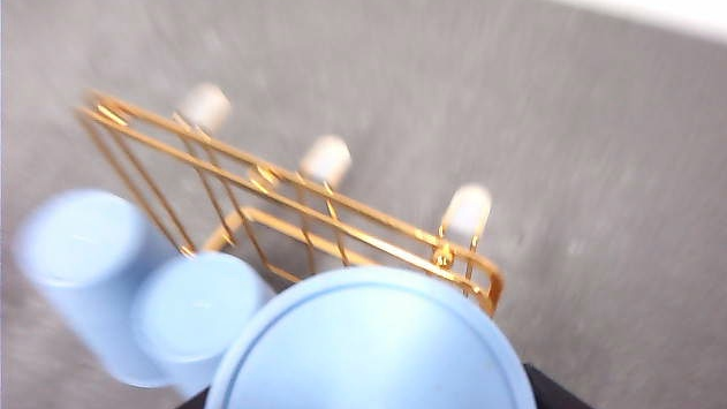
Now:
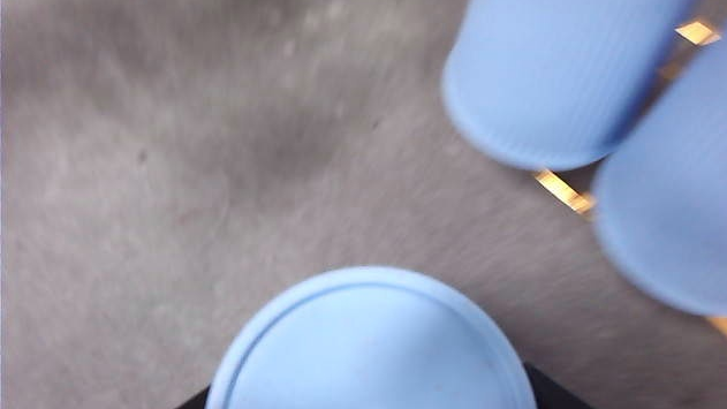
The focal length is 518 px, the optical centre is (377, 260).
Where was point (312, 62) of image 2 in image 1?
[36, 337]
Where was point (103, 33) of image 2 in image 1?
out of view
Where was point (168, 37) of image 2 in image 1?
out of view
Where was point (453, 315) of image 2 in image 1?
moved
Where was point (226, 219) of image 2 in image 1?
out of view
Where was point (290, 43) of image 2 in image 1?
[19, 326]
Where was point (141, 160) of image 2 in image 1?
out of view
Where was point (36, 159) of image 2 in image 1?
out of view
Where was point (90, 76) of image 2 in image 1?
out of view
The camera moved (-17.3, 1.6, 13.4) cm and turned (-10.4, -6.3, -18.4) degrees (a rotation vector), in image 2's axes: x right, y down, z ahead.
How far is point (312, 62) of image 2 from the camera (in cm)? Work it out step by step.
In image 1: (36, 337)
Lens distortion: small
Corrected for the turn = (36, 337) rotated by (10.4, 6.3, 18.4) degrees = (118, 146)
Shift in x = 118 - 312 = -194 px
Pixels from centre = 118 - 377 = -259 px
Depth = (focal length * move right - pixels from centre * move ahead) / shift = (518 * (-17.3) - (-259) * 13.4) / (-194) = (-8961.4 - (-3470.6)) / (-194) = -5490.8 / (-194) = 28.3 cm
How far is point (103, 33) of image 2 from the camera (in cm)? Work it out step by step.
In image 1: out of view, so can't triangulate
Depth by eye ≈ 30.1 cm
